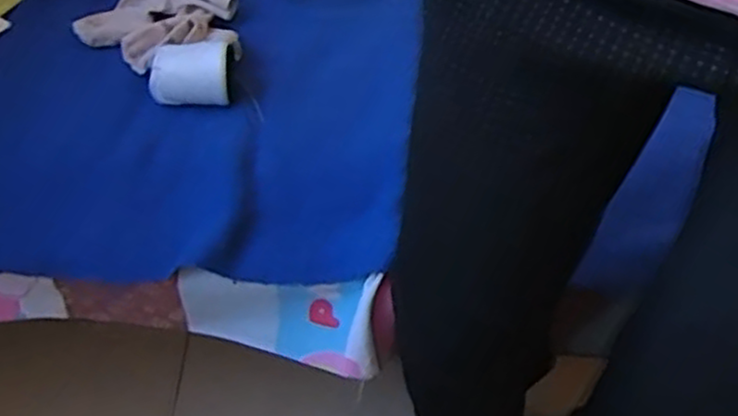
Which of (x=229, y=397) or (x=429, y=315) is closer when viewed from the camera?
(x=429, y=315)

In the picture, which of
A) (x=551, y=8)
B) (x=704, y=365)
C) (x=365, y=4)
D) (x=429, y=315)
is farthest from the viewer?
(x=365, y=4)

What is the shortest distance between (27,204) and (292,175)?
11.49 inches

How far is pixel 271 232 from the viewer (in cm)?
76.8

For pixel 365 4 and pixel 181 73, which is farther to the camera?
pixel 365 4

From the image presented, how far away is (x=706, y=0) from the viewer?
0.38 m

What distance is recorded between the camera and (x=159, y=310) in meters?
0.78

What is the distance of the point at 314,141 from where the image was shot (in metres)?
0.84

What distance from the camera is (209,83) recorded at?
2.658 ft

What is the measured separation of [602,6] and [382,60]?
20.56 inches

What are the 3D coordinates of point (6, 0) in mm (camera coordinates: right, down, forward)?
(-486, -276, 922)

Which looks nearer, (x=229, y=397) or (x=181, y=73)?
(x=181, y=73)

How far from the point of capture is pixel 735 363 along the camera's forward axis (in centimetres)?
49.4

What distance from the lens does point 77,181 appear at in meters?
0.80

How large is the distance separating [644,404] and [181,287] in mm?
423

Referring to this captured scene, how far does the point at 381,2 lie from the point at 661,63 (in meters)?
0.62

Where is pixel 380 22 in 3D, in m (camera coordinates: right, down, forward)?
(0.013, -0.245, 0.971)

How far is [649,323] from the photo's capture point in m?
0.58

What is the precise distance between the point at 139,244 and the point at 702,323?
1.663ft

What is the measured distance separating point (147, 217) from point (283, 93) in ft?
0.74

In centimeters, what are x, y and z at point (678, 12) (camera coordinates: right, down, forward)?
(16.3, -10.5, 41.3)

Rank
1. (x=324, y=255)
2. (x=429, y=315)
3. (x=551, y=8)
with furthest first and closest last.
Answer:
(x=324, y=255) > (x=429, y=315) > (x=551, y=8)

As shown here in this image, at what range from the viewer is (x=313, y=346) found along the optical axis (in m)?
0.78
